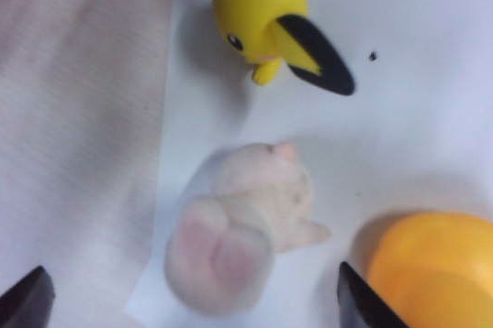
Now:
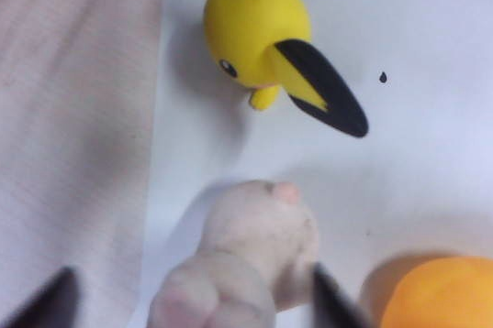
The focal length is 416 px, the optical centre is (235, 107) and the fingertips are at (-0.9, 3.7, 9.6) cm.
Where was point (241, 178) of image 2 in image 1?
[245, 143]
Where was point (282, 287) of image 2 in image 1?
[281, 231]
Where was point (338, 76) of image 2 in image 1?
[330, 43]
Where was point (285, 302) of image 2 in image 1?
[284, 245]
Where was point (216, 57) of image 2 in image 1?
[224, 32]
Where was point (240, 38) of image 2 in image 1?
[246, 14]
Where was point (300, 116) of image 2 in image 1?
[298, 88]
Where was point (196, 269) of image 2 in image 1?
[209, 199]
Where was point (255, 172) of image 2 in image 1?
[258, 138]
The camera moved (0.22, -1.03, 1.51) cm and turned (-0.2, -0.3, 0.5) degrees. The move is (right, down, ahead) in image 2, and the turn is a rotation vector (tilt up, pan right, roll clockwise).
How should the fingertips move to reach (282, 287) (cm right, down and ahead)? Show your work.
Same point in image 1: (281, 231)
Lens distortion: small
Without the rotation = (281, 231) rotated by (0.2, 0.3, -0.5) degrees = (284, 229)
Parallax in y = 229 - 287 = -58 px
Pixels from centre = 229 - 107 = 122 px
Depth = (focal length * move down - pixels from centre * move ahead) / parallax = (416 * (-1.03) - 122 * 1.51) / (-58) = (-428.48 - 184.22) / (-58) = -612.7 / (-58) = 10.6 cm
Right of the camera = (x - centre x) * depth / focal length = (282 - 235) * 10.6 / 416 = 1.2 cm
Down from the camera = (y - centre y) * depth / focal length = (287 - 107) * 10.6 / 416 = 4.6 cm
Offset = (right, down, depth) - fingertips = (1.2, 4.6, 10.6) - (-0.9, 3.7, 9.6) = (2.1, 0.9, 1.0) cm
Between the fingers? maybe
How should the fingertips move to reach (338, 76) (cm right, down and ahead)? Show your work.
Same point in image 1: (330, 43)
Lens distortion: small
Without the rotation = (330, 43) rotated by (0.2, 0.3, -0.5) degrees = (332, 41)
Parallax in y = 41 - 76 = -35 px
Pixels from centre = 41 - 107 = -66 px
Depth = (focal length * move down - pixels from centre * move ahead) / parallax = (416 * (-1.03) - (-66) * 1.51) / (-35) = (-428.48 - (-99.66)) / (-35) = -328.82 / (-35) = 9.4 cm
Right of the camera = (x - centre x) * depth / focal length = (338 - 235) * 9.4 / 416 = 2.3 cm
Down from the camera = (y - centre y) * depth / focal length = (76 - 107) * 9.4 / 416 = -0.7 cm
Offset = (right, down, depth) - fingertips = (2.3, -0.7, 9.4) - (-0.9, 3.7, 9.6) = (3.2, -4.4, -0.2) cm
Between the fingers? no
